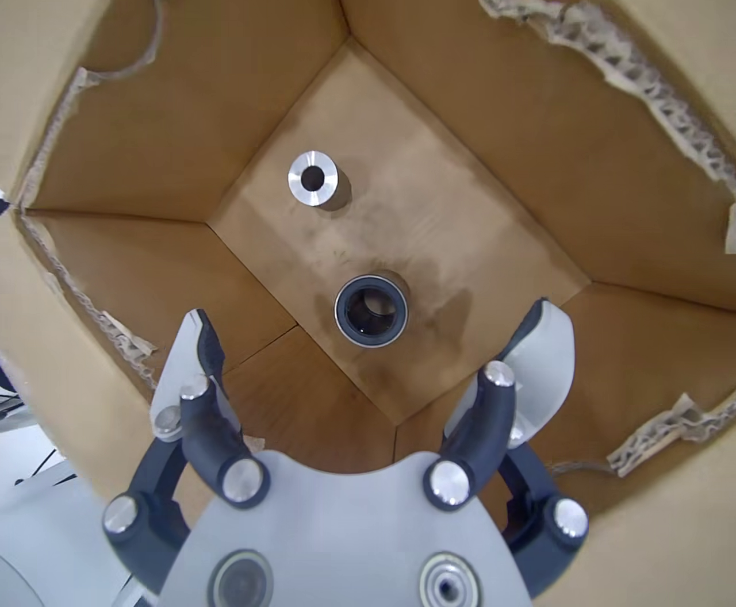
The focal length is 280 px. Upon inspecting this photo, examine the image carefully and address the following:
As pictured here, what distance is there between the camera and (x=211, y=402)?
3.09 inches

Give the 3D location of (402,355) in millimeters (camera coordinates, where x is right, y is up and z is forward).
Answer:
(41, -61, 257)

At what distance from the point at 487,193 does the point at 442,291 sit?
0.09 meters

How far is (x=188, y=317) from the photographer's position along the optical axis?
0.338ft

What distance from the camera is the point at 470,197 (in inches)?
8.75

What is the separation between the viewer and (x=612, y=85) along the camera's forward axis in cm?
8.1

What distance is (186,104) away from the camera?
16.8 cm

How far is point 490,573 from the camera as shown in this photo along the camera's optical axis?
0.149ft

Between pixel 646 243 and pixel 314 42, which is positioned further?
pixel 314 42

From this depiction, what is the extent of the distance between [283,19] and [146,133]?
0.12m

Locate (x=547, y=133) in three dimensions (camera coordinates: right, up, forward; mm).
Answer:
(93, 77, 128)

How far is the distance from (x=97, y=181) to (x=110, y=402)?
13.3cm

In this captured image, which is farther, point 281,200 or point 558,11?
point 281,200

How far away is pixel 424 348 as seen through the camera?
0.825 ft

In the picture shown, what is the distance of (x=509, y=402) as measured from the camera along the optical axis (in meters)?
0.07

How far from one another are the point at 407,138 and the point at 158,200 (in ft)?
0.68

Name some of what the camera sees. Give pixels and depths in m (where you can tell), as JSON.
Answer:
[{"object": "black ring", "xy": [371, 310]}, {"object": "silver metal bushing", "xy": [313, 177], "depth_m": 0.205}]
